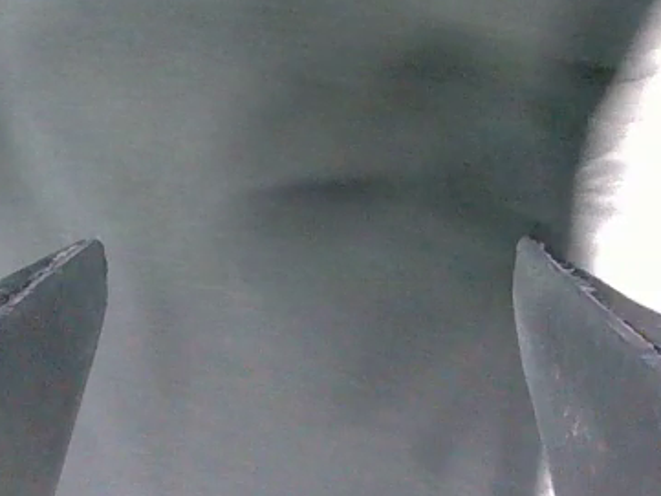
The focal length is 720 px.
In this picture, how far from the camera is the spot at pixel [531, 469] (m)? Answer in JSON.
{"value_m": 0.204}
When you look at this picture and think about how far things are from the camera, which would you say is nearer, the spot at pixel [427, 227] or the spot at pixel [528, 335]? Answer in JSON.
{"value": "spot at pixel [528, 335]"}
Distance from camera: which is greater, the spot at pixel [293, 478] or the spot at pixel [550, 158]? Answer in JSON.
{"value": "spot at pixel [293, 478]"}
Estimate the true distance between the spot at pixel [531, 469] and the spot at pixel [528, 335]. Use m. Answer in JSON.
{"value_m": 0.080}
